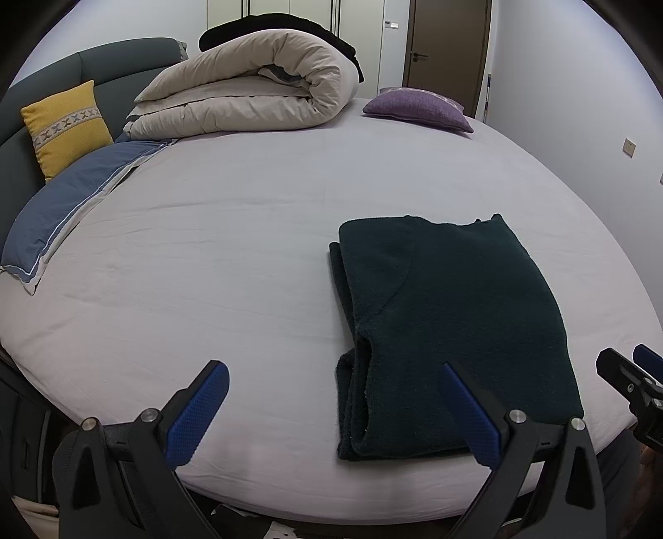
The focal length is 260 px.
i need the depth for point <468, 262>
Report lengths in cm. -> Roughly 25.2 centimetres.
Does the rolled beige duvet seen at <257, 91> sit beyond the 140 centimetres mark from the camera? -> No.
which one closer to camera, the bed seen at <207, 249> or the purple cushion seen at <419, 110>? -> The bed.
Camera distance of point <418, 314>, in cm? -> Roughly 21.0 centimetres.
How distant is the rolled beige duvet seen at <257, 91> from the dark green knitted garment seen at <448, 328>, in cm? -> Roughly 79.4 centimetres.
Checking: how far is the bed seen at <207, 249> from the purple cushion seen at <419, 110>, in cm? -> Roughly 82.7 centimetres.
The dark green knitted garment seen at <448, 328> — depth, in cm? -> Roughly 20.0 centimetres.
